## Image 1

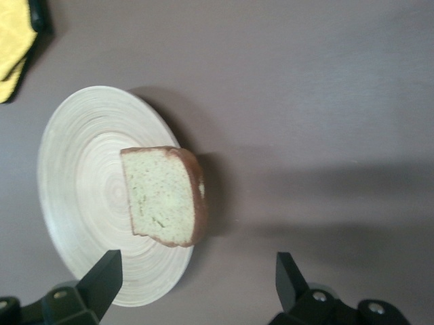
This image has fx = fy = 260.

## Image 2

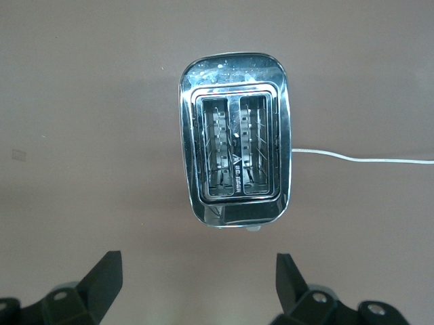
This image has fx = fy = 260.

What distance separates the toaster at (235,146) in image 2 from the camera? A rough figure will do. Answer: 0.39 m from the camera.
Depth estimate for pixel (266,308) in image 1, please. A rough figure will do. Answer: Its depth is about 0.30 m.
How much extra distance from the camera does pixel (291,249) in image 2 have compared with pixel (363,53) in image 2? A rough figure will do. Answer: Something like 0.09 m.
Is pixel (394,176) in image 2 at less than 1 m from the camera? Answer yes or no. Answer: yes
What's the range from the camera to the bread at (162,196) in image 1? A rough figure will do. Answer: 0.28 m, roughly.
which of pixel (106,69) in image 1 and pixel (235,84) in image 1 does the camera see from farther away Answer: Pixel (106,69) in image 1 sits farther back.
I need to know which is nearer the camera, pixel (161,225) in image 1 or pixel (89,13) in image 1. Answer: Pixel (161,225) in image 1 is in front.
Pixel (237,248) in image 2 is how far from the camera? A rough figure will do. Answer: About 0.60 m.
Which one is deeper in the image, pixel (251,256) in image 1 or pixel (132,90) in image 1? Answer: It would be pixel (132,90) in image 1.
